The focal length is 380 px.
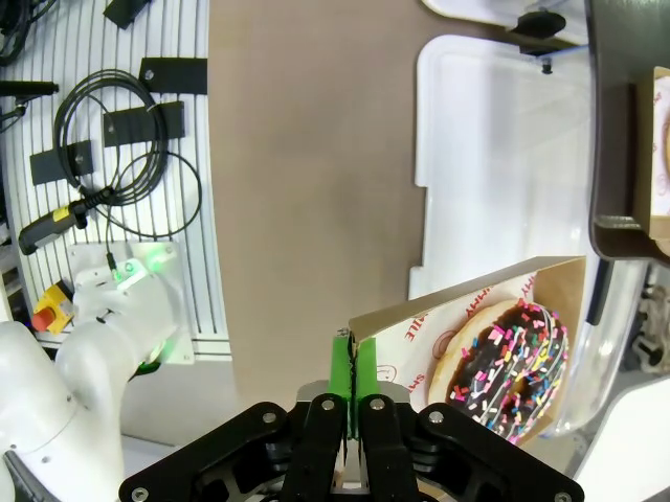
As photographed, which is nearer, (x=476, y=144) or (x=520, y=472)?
(x=520, y=472)

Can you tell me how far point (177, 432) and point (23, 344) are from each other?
5.464 ft

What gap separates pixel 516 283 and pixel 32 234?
761 millimetres

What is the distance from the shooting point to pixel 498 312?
6.75 inches

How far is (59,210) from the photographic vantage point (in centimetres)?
54.1

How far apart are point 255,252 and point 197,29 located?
377 mm

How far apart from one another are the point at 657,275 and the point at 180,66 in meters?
2.172

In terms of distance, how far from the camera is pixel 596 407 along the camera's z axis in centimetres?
35.8

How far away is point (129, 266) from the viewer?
58.6 centimetres

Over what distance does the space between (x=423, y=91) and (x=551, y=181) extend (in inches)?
8.27

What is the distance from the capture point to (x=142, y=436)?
1.692m

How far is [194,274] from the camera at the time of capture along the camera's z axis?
0.628 m

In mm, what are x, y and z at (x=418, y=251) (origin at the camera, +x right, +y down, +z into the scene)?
(103, -11, 470)

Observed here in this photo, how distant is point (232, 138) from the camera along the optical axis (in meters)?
0.421

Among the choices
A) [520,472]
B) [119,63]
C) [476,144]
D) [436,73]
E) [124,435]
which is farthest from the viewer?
[124,435]

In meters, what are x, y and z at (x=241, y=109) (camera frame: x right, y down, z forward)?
(-0.111, -0.176, 0.411)

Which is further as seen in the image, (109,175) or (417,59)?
(109,175)

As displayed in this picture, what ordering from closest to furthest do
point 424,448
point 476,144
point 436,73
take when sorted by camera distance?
point 424,448 → point 436,73 → point 476,144

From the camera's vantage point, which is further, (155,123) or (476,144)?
(155,123)

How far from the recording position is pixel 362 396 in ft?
0.378

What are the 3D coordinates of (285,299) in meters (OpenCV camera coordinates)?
(-0.066, 0.051, 0.485)

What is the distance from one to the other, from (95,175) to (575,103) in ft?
2.470

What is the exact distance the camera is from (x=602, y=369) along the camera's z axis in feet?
1.057
